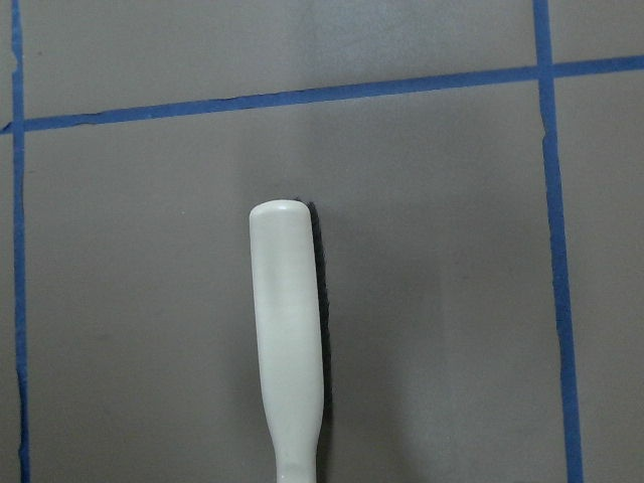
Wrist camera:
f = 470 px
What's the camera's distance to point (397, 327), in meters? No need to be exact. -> 0.33 m.
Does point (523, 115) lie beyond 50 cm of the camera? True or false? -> False.
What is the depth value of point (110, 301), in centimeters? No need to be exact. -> 36 cm.
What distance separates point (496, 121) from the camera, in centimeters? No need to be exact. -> 32 cm.
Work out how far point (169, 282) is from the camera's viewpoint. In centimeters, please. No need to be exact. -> 35 cm.
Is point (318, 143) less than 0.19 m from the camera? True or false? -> False.
